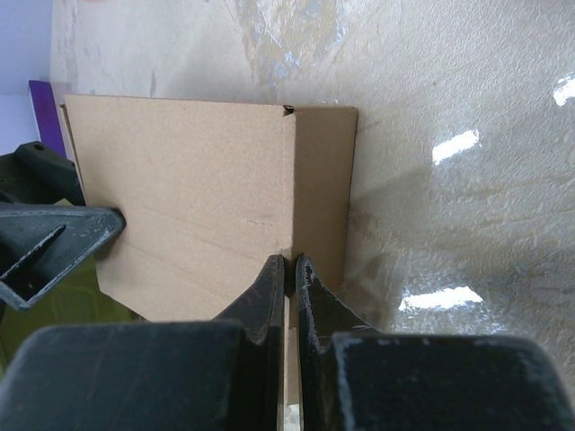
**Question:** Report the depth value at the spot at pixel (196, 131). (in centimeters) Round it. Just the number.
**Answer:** 15

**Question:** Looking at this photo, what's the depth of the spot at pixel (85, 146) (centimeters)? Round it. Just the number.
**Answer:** 22

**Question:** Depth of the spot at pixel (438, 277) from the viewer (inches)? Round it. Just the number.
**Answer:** 6

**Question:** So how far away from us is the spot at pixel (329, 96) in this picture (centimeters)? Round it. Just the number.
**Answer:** 17

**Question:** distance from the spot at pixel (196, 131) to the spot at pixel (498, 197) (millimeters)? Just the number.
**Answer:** 121

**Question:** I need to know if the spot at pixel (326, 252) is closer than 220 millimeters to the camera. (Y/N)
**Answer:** Y

